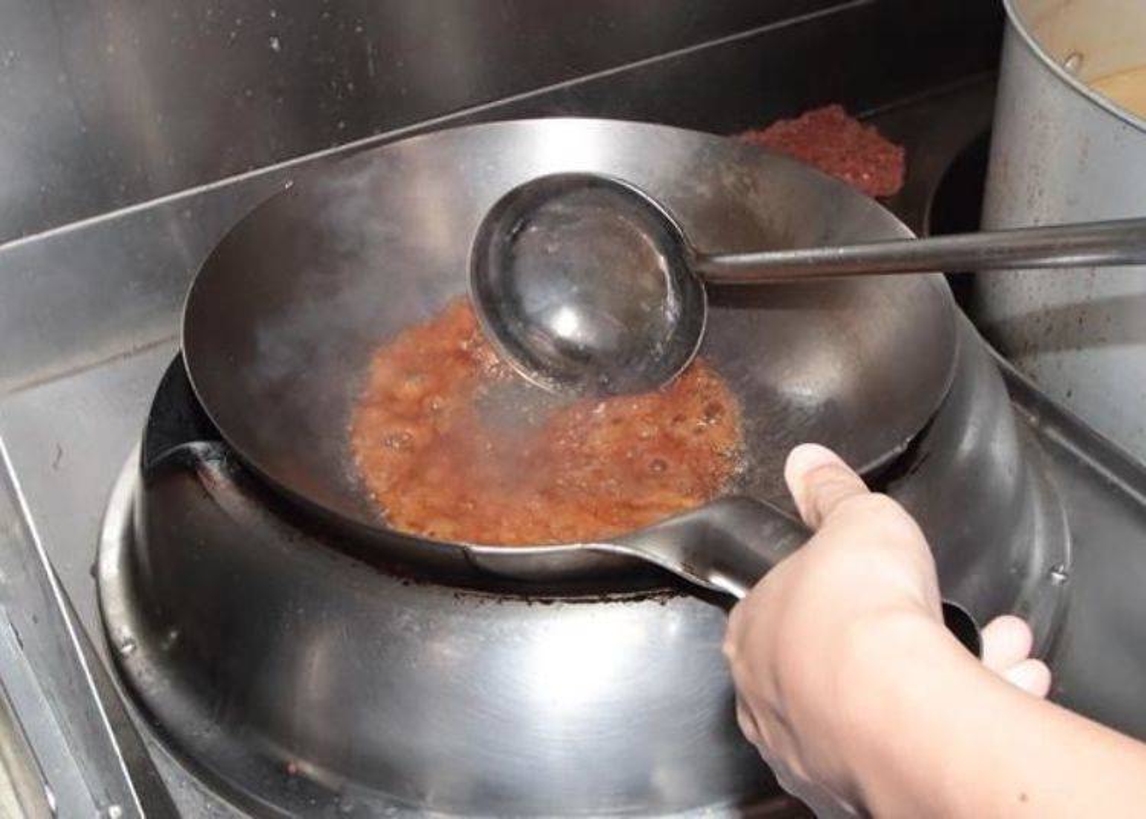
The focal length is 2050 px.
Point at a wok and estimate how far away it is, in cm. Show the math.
Location: (416, 260)
Endpoints: (184, 315), (954, 327)
Apparent size = sqrt((954 - 184)^2 + (327 - 315)^2) = 770 px
Actual size ≈ 40.5 cm
Distance = focal length * actual size / apparent size = 2050 * 40.5 / 770 = 107.8 cm
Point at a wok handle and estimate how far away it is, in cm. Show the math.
Location: (773, 544)
Endpoints: (721, 532), (978, 633)
Apparent size = sqrt((978 - 721)^2 + (633 - 532)^2) = 276 px
Actual size ≈ 10.9 cm
Distance = focal length * actual size / apparent size = 2050 * 10.9 / 276 = 81.0 cm
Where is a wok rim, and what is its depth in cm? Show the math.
Location: (546, 550)
Endpoints: (222, 434), (955, 318)
Apparent size = sqrt((955 - 222)^2 + (434 - 318)^2) = 742 px
Actual size ≈ 31.2 cm
Distance = focal length * actual size / apparent size = 2050 * 31.2 / 742 = 86.2 cm
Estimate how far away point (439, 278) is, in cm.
113.2
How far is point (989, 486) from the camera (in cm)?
98.7
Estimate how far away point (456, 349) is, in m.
1.103
